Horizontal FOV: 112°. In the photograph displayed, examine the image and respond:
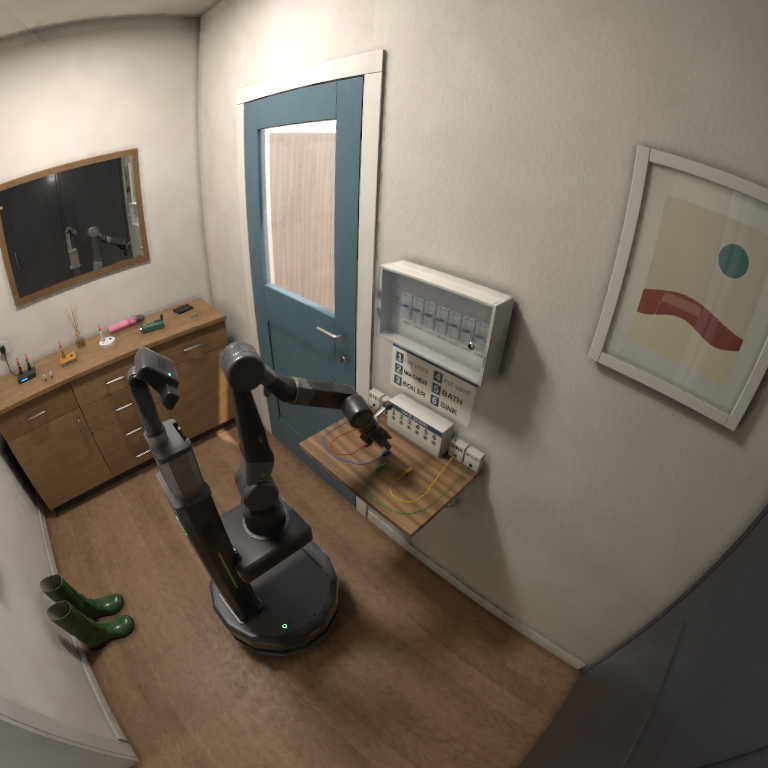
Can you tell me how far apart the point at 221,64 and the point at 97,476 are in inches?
96.95

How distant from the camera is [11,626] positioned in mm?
714

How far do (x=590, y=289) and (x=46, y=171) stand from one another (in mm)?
2494

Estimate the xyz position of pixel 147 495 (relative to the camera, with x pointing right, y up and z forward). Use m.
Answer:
(-1.445, -0.681, 2.028)

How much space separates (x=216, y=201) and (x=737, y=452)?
8.435ft

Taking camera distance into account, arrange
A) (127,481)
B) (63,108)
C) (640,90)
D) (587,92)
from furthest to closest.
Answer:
1. (127,481)
2. (63,108)
3. (587,92)
4. (640,90)

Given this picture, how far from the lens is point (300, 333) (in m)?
1.803

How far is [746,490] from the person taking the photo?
0.657 meters

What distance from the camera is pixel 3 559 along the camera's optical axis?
3.050ft

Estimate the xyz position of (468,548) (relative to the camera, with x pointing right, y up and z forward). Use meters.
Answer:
(0.360, -0.701, 1.544)

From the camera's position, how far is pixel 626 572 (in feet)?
3.292

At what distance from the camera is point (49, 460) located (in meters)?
1.616

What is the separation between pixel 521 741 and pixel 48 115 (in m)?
3.684

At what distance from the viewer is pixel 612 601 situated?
1.076 metres

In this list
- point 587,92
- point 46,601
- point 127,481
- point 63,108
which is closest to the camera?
point 587,92

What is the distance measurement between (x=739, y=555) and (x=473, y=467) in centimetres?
90.6

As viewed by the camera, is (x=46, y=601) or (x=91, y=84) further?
(x=91, y=84)

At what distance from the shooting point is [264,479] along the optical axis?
1105mm

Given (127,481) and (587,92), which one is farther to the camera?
(127,481)

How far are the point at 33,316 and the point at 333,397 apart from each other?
1.975 meters

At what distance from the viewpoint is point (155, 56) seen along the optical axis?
140.3 centimetres

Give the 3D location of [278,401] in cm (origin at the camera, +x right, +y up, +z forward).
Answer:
(-63.6, -10.6, 230.5)

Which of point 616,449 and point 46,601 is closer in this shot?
point 616,449
